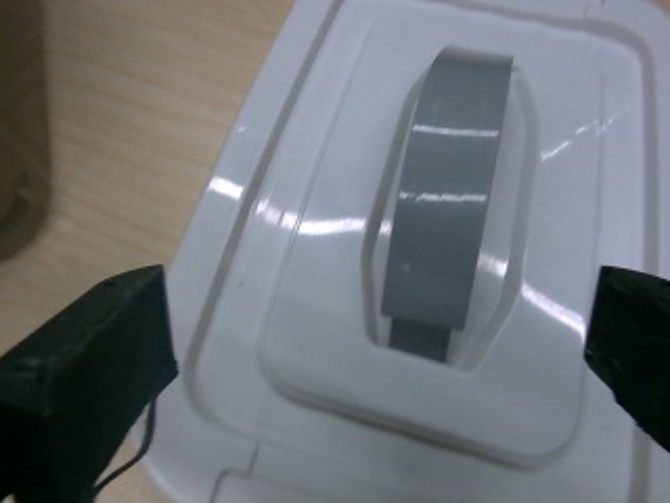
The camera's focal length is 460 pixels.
Lengthwise, the single grey handle @ (444, 221) comes in at around 9.3 centimetres.
Width-wise, the single grey handle @ (444, 221) comes in at 2.5 centimetres.
